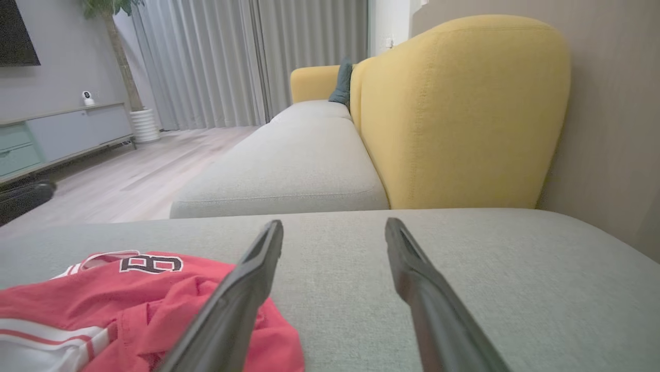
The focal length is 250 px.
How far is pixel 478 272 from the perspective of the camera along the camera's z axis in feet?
0.93

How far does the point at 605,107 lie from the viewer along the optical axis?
0.40 m

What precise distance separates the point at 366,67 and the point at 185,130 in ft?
10.89

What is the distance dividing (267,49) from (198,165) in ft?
6.97

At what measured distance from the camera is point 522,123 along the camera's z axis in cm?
46.0

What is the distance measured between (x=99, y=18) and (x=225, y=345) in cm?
416.6

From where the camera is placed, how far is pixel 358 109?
159.4 centimetres

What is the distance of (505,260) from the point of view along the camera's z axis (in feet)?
0.98

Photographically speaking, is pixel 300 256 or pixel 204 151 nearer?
pixel 300 256

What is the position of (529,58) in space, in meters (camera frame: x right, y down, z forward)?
(0.339, -0.253, 0.417)

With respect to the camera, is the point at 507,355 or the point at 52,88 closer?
the point at 507,355

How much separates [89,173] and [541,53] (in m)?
2.87

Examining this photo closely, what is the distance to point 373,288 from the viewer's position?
10.44 inches

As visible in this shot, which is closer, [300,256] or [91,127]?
[300,256]

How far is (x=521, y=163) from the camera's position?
494 mm

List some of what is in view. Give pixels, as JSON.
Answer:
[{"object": "garment", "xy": [129, 299]}]

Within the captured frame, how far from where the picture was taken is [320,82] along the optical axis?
258.6cm

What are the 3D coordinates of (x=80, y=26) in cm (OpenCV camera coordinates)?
(-254.7, -184.4, 240.6)
